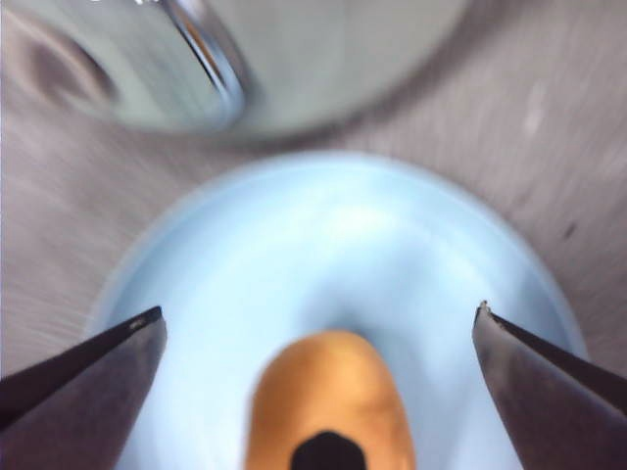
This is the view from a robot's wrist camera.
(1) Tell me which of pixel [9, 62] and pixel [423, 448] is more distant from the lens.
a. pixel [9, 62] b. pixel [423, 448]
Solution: b
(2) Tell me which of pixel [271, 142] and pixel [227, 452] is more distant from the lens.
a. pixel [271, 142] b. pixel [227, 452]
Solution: a
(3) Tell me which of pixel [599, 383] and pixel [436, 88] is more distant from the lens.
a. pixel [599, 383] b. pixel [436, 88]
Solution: b
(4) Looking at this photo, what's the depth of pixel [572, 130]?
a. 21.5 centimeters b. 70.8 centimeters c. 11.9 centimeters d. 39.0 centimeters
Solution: a
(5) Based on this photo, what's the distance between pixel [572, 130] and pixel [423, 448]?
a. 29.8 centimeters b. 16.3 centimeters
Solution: b
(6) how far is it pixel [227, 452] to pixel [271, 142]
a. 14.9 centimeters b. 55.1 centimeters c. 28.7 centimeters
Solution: a
